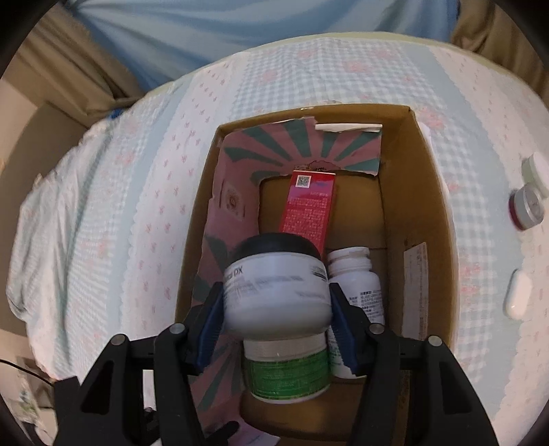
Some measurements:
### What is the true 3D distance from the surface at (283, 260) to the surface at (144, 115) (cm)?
61.9 cm.

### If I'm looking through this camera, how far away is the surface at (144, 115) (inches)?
17.2 in.

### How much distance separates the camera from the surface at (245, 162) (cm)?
19.5 cm.

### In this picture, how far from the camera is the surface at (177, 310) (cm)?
12.4 cm.

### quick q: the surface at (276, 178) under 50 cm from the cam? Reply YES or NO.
YES.

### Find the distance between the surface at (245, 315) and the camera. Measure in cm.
7.8 cm.

